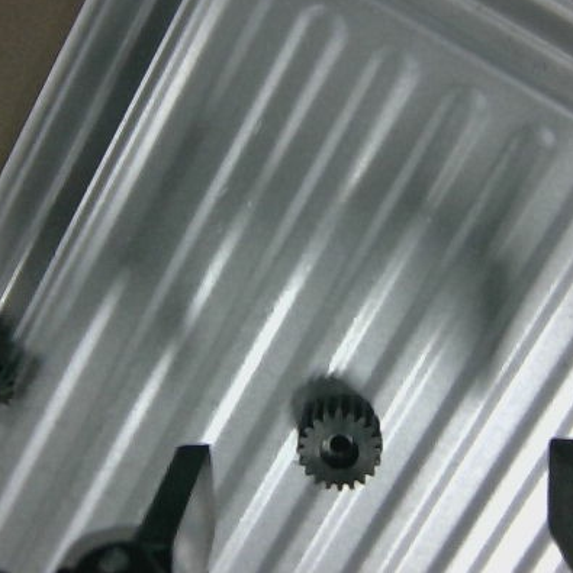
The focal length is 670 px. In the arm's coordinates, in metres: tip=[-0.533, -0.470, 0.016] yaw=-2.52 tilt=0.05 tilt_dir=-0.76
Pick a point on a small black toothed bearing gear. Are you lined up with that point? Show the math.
Small black toothed bearing gear: pixel (337, 435)
Going straight down, the gripper lands at: (375, 454)
Offset right in the picture ≈ -0.009 m
Offset up in the picture ≈ 0.003 m
Picture right, in the arm's axes = (cos(yaw), sin(yaw)) = (cos(-2.52), sin(-2.52)) = (-0.813, -0.582)
Picture up, in the arm's axes = (-sin(yaw), cos(yaw)) = (0.582, -0.813)
Move = offset right × picture right + offset up × picture up = -0.009 × (-0.813, -0.582) + 0.003 × (0.582, -0.813) = (0.009, 0.003) m
Target = tip + move = (-0.533, -0.470) + (0.009, 0.003) = (-0.524, -0.467) m
Distance to move = √(0.009² + 0.003²) = 0.009 m
Lined up (within 0.02 m)? 0.009 < 0.02, so yes
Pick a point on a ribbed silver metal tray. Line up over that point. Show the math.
Ribbed silver metal tray: pixel (441, 167)
Going straight down, the gripper lands at: (375, 454)
Offset right in the picture ≈ 0.018 m
Offset up in the picture ≈ 0.070 m
Picture right, in the arm's axes = (cos(yaw), sin(yaw)) = (cos(-2.52), sin(-2.52)) = (-0.813, -0.582)
Picture up, in the arm's axes = (-sin(yaw), cos(yaw)) = (0.582, -0.813)
Move = offset right × picture right + offset up × picture up = 0.018 × (-0.813, -0.582) + 0.070 × (0.582, -0.813) = (0.026, -0.067) m
Target = tip + move = (-0.533, -0.470) + (0.026, -0.067) = (-0.507, -0.537) m
Distance to move = √(0.026² + (-0.067)²) = 0.072 m
Lined up before the move (within 0.02 m)? 0.072 ≥ 0.02, so no
